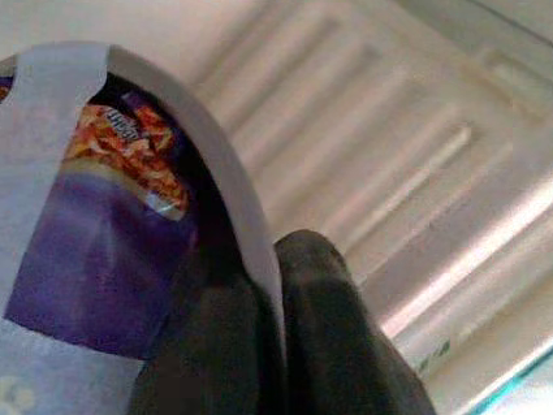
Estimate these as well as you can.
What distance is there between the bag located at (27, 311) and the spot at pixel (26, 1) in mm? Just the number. 201
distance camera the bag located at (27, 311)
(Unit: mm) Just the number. 87
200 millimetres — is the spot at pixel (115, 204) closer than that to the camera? Yes.
